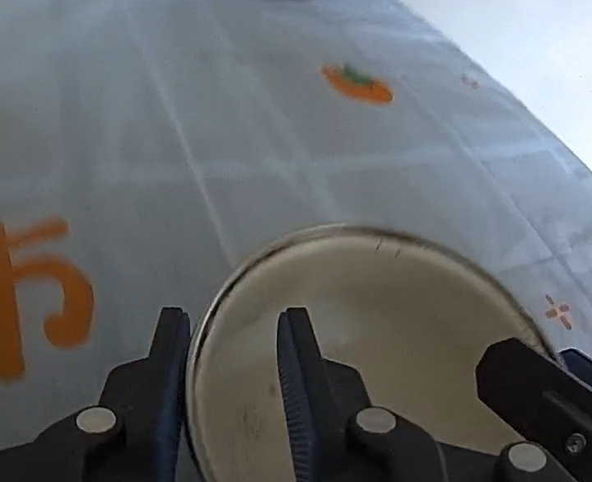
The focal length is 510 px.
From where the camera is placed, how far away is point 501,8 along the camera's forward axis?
1577 millimetres

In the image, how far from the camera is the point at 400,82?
1.104 ft

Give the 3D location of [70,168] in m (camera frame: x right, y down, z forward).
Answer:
(-0.092, -0.029, 0.191)

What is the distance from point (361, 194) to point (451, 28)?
1.861m

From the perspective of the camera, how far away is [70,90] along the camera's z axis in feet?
0.743

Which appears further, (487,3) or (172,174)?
(487,3)

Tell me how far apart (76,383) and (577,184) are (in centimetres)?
33.1

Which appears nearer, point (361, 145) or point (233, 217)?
point (233, 217)

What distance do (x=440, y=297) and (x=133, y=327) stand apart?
95mm

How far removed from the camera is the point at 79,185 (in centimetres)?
18.6

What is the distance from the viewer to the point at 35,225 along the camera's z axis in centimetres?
16.7

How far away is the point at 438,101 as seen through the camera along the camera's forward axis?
1.099 ft

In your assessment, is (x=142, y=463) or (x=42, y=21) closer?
(x=142, y=463)

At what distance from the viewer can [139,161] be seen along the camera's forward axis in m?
0.206

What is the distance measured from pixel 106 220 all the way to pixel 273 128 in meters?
0.107

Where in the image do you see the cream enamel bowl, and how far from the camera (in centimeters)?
(397, 367), 15.2 centimeters

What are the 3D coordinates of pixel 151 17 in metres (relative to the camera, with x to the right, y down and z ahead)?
(-0.095, -0.149, 0.306)

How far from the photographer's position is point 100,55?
256 mm
